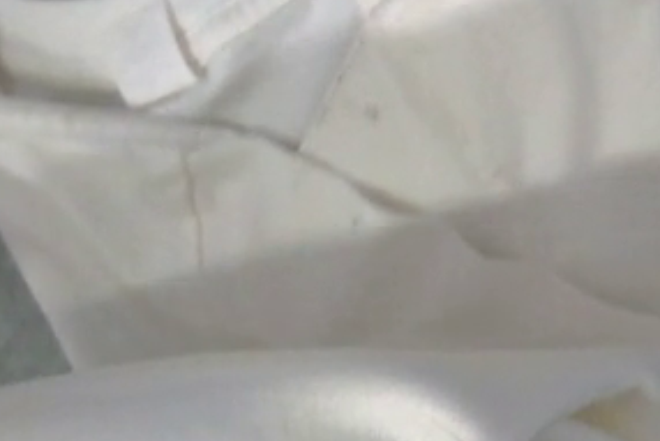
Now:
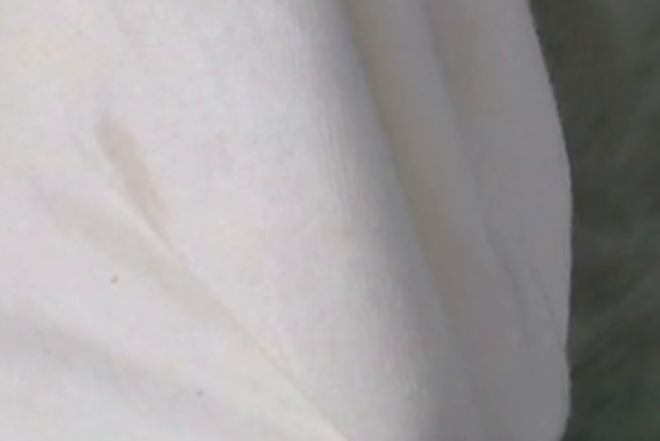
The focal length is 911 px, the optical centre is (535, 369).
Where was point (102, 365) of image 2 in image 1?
out of view
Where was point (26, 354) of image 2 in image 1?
out of view
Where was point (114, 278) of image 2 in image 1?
out of view
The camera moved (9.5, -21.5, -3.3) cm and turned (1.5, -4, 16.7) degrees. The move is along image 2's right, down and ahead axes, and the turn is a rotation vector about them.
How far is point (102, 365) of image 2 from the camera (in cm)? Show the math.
In image 1: out of view, so can't triangulate
Depth by eye ≈ 18.4 cm
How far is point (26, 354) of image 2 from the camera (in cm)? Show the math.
In image 1: out of view, so can't triangulate
Depth by eye ≈ 18.8 cm
